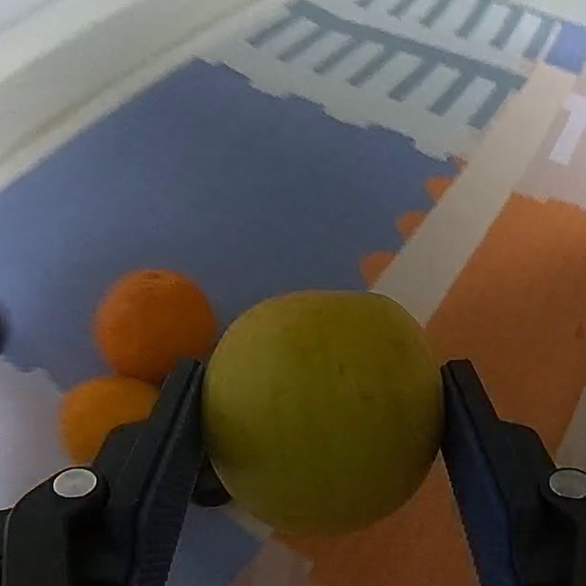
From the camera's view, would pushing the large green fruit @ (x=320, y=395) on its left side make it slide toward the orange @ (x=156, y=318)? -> No
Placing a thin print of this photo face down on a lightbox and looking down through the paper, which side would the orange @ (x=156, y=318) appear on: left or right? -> Right
